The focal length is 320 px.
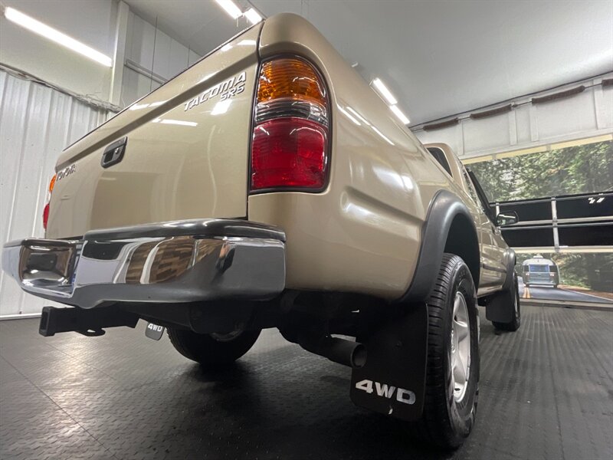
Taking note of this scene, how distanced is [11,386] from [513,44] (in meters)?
7.99

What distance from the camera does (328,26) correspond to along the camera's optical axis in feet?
18.6

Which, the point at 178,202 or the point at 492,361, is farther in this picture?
the point at 492,361

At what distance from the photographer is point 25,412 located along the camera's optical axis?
153cm

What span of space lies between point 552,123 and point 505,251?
18.9 feet

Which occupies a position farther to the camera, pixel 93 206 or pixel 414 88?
pixel 414 88

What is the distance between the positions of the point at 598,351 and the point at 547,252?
4.62m

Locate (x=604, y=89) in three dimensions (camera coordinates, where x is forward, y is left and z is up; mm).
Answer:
(6617, -6268, 2953)

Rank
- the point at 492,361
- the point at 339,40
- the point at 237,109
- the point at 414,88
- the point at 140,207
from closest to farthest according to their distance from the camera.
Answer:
the point at 237,109 < the point at 140,207 < the point at 492,361 < the point at 339,40 < the point at 414,88

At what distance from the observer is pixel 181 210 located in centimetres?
93

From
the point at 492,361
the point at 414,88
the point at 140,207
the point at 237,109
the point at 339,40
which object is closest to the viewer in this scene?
the point at 237,109

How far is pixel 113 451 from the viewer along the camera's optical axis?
3.97ft

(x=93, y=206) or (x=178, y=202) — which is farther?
(x=93, y=206)

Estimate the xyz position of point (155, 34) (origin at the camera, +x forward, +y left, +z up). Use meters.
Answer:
(6.01, 2.87, 3.72)

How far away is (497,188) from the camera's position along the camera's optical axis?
7.64m

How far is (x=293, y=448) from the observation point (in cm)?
122

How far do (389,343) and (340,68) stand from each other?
3.08 feet

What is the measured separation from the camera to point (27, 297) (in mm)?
4324

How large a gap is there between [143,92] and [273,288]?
648 cm

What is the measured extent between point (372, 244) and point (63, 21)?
20.8 feet

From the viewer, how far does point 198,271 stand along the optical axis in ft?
1.91

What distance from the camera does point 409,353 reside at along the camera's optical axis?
1097 millimetres

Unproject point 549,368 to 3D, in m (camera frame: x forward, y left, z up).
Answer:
(2.24, -1.73, -0.98)
